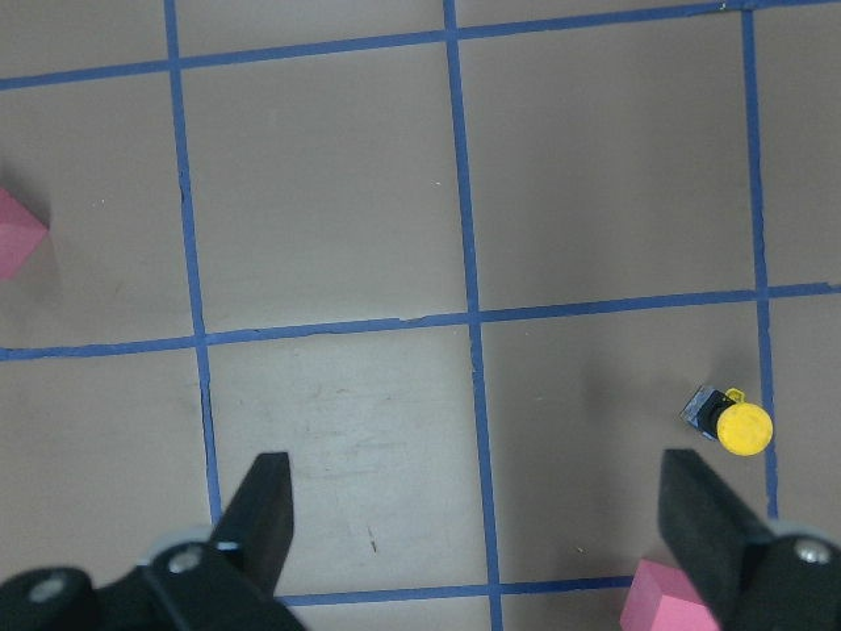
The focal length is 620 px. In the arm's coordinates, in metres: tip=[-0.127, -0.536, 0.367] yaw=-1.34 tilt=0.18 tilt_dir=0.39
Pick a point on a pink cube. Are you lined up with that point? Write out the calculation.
Pink cube: at (664, 604)
Going straight down, the gripper lands at: (467, 348)
Error right in the image: about 0.146 m
Error up in the image: about -0.191 m
Image right, in the arm's axes = (cos(yaw), sin(yaw)) = (cos(-1.34), sin(-1.34)) = (0.229, -0.973)
Image up, in the arm's axes = (-sin(yaw), cos(yaw)) = (0.973, 0.229)
Move = error right * image right + error up * image up = 0.146 * (0.229, -0.973) + (-0.191) * (0.973, 0.229) = (-0.152, -0.186) m
New position = tip + move = (-0.127, -0.536) + (-0.152, -0.186) = (-0.279, -0.722) m
Length of the move = sqrt((-0.152)^2 + (-0.186)^2) = 0.240 m
Lined up (within 0.02 m)? 0.240 >= 0.02, so no
